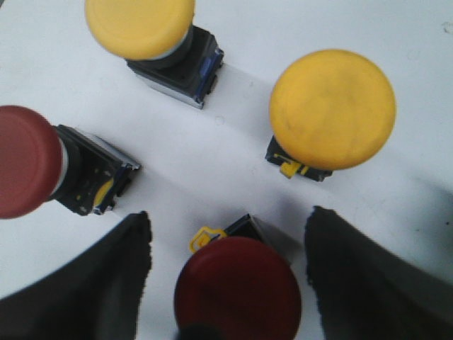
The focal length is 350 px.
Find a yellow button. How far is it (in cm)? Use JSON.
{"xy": [333, 106], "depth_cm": 10.6}
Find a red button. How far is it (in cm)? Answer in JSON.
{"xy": [30, 149], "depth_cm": 11.5}
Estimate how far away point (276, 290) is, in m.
0.100
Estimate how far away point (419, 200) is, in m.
0.172
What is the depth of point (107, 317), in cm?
8.4
